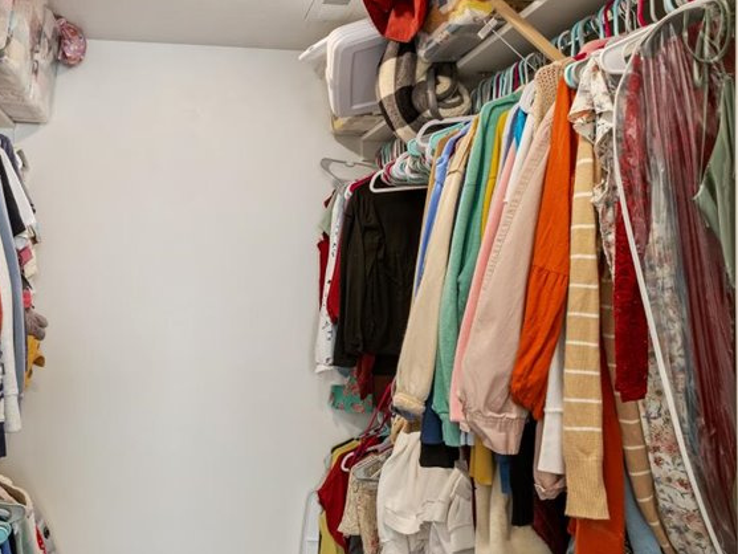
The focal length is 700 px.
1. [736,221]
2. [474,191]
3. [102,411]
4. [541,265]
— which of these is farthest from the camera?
[102,411]

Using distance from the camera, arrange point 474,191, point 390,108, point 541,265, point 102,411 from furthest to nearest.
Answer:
point 102,411
point 390,108
point 474,191
point 541,265

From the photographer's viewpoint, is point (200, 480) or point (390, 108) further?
point (200, 480)

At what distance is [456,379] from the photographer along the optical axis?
1.41 metres

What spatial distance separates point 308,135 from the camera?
2788mm

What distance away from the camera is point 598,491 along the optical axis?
46.5 inches

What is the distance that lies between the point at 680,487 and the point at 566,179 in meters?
0.54

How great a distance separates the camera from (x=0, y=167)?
1614 mm

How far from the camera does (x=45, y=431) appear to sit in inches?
96.4

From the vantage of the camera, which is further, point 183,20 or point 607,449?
point 183,20

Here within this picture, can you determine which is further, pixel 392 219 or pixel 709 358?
pixel 392 219

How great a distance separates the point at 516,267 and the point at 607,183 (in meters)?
0.21

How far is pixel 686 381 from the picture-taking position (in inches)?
45.7

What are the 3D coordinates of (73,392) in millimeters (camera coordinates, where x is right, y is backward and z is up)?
(-1113, -2486, -434)

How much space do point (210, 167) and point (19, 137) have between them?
0.71 m

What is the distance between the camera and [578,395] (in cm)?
121

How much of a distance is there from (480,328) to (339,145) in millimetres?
1671

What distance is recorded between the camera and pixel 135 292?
2.58 meters

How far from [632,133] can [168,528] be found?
221 cm

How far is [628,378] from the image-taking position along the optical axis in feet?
3.74

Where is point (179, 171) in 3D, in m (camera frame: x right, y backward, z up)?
(-0.74, -2.63, 0.41)

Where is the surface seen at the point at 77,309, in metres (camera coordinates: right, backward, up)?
(-1.11, -2.51, -0.12)

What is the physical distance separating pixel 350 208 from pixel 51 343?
1.23m
